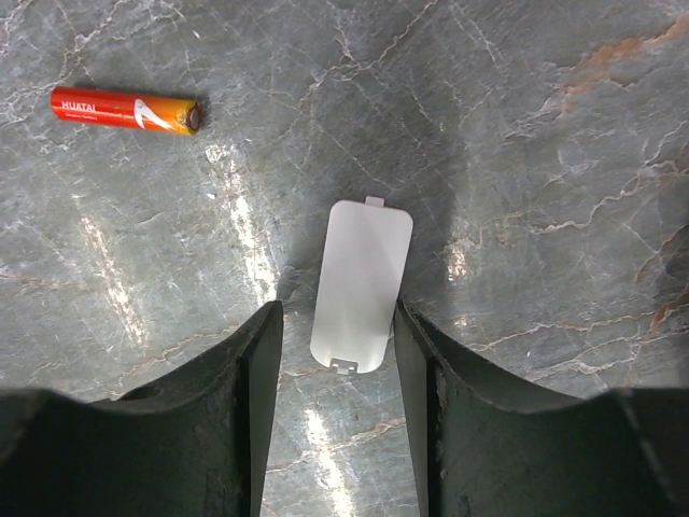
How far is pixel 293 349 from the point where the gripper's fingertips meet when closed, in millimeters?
27

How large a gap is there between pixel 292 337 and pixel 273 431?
48mm

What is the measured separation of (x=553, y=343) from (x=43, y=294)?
0.638ft

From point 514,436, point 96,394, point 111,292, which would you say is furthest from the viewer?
point 96,394

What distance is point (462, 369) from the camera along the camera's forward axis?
0.087m

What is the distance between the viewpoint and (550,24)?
0.116 m

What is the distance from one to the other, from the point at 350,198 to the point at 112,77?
8.4 centimetres

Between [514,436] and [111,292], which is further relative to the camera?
[111,292]

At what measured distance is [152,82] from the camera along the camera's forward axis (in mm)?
130

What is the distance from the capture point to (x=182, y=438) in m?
0.055

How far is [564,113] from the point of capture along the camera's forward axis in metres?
0.124

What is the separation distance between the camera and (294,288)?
15.3 cm

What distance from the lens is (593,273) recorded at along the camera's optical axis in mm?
141

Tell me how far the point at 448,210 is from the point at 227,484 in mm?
100

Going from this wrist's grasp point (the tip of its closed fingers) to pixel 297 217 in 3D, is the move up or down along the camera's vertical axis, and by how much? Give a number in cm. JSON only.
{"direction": "up", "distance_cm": 3.2}

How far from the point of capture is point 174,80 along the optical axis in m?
0.129

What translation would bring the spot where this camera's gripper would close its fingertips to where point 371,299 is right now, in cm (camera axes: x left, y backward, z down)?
(-1.2, 0.4, -0.4)

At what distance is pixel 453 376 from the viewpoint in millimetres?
83

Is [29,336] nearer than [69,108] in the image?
No

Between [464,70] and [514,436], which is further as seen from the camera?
[464,70]

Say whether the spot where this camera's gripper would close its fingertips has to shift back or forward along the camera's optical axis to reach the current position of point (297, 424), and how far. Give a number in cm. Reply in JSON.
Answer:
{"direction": "forward", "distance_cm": 2.7}

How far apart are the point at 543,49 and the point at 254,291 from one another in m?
0.120

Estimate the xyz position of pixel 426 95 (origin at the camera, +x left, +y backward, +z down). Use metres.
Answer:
(-0.025, -0.125, -0.049)

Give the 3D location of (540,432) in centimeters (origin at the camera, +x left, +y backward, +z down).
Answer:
(-2.2, -4.6, 1.9)

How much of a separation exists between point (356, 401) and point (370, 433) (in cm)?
1.8

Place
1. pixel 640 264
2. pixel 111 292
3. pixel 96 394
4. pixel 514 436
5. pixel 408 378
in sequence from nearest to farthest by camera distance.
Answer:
pixel 514 436
pixel 408 378
pixel 640 264
pixel 111 292
pixel 96 394

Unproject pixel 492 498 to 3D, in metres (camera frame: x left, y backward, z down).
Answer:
(-0.022, -0.062, 0.036)
